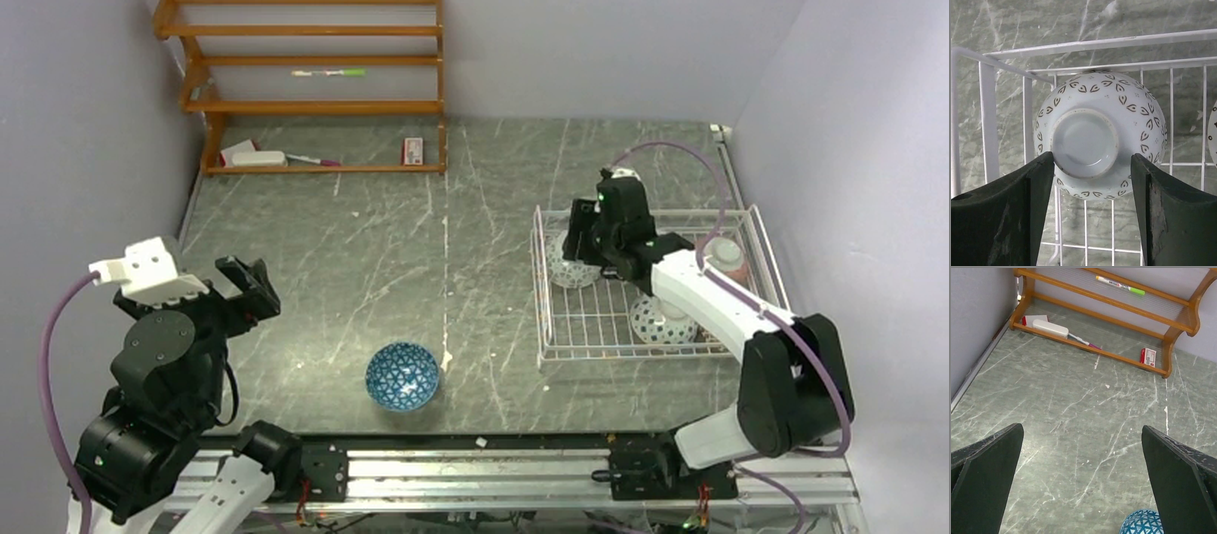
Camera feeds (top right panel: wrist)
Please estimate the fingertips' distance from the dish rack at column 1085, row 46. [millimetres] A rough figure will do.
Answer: 71
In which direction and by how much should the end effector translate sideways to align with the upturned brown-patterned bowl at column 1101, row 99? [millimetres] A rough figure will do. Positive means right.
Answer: 4
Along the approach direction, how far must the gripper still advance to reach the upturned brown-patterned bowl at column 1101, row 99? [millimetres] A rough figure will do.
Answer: 30
